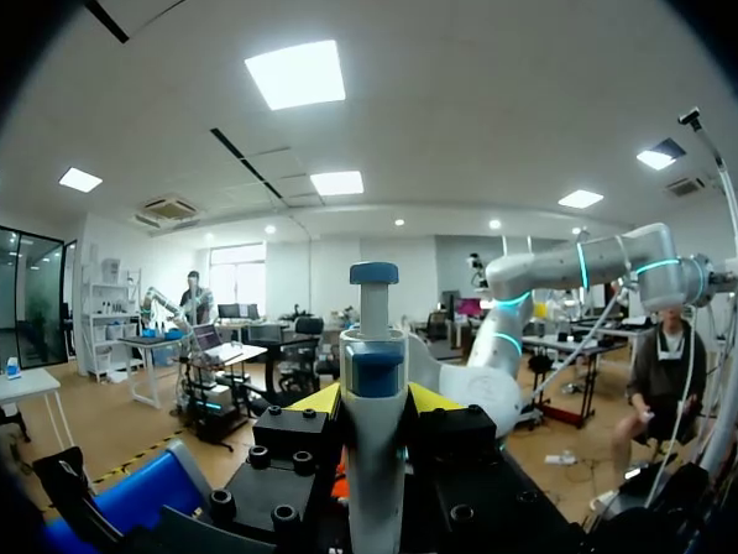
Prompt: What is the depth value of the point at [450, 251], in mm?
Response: It's roughly 5423 mm from the lens.

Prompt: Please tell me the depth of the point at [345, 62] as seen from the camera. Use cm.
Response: About 126.1 cm from the camera.

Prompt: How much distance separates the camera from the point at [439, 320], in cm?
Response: About 481.9 cm from the camera.

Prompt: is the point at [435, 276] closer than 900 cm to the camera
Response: Yes.

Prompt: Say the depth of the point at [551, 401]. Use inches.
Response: Roughly 84.4 in.

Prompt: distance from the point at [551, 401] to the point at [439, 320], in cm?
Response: They're about 281.3 cm apart.

